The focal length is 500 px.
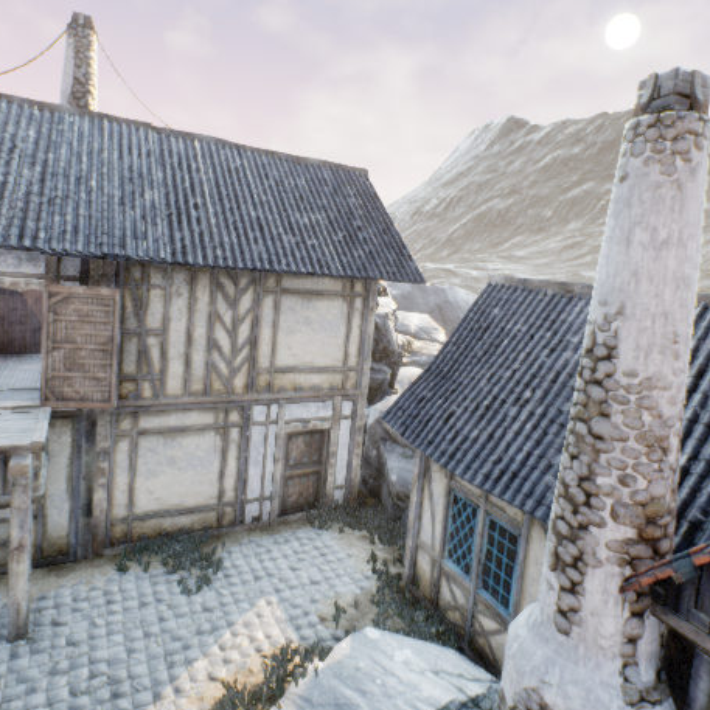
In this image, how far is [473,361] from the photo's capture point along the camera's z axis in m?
9.39

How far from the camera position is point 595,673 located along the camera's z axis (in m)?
4.99

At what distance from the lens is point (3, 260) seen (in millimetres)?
8371

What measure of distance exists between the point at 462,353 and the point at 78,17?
13695 millimetres

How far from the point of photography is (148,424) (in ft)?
33.0

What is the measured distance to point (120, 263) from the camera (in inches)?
361

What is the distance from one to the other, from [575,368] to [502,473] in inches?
78.7

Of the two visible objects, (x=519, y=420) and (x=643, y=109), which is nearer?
(x=643, y=109)

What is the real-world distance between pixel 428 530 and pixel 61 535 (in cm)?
684

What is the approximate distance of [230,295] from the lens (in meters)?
10.3

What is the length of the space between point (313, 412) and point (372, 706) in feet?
19.6

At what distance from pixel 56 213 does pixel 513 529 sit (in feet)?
30.0

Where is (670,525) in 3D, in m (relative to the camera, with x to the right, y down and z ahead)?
(3.03, 1.62, 4.90)

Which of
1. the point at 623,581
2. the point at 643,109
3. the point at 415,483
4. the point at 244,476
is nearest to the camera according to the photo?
the point at 643,109

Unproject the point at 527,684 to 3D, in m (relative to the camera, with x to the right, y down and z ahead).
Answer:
(1.77, 3.34, 5.39)

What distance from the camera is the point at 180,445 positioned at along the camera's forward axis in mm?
10467

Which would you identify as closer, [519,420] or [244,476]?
[519,420]

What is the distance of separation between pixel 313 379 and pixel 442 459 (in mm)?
4246

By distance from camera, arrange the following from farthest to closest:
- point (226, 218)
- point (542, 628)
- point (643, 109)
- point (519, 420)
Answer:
1. point (226, 218)
2. point (519, 420)
3. point (542, 628)
4. point (643, 109)

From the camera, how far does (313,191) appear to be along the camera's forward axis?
40.8 feet

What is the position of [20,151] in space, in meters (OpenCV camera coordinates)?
(-6.41, -3.93, 9.32)

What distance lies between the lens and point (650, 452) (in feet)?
15.4

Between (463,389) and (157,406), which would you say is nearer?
(463,389)
